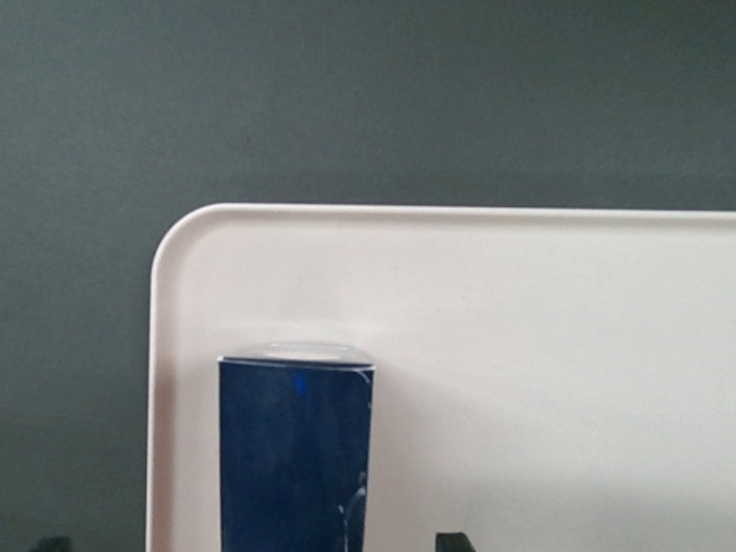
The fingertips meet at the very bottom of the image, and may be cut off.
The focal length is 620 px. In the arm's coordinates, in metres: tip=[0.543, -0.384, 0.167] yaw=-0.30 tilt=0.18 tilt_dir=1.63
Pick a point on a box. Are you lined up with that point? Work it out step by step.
Box: at (294, 504)
Where the gripper would land: (267, 493)
Gap right in the image: about 0.008 m
Gap up in the image: about -0.004 m
Image right, in the arm's axes = (cos(yaw), sin(yaw)) = (cos(-0.30), sin(-0.30)) = (0.955, -0.296)
Image up, in the arm's axes = (-sin(yaw), cos(yaw)) = (0.296, 0.955)
Move = gap right * image right + gap up * image up = 0.008 * (0.955, -0.296) + (-0.004) * (0.296, 0.955) = (0.006, -0.006) m
Goal = tip + move = (0.543, -0.384) + (0.006, -0.006) = (0.549, -0.390) m
Length of the move = sqrt(0.006^2 + (-0.006)^2) = 0.008 m
Lined up (within 0.02 m)? 0.008 < 0.02, so yes
